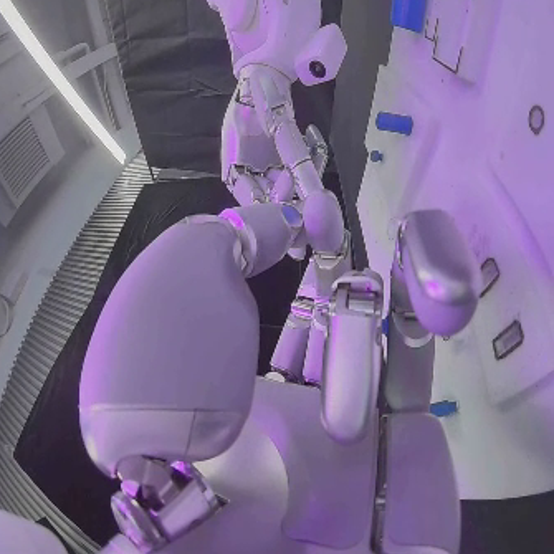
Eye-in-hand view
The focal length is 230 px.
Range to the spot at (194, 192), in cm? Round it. The depth is 125 cm.
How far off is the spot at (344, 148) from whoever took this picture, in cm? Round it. It's about 51 cm away.
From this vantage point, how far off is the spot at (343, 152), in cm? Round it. 53 cm or so.
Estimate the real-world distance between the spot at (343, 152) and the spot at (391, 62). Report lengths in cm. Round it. roughly 30 cm
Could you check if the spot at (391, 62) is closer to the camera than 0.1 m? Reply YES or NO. NO
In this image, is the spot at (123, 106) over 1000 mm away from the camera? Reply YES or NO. YES
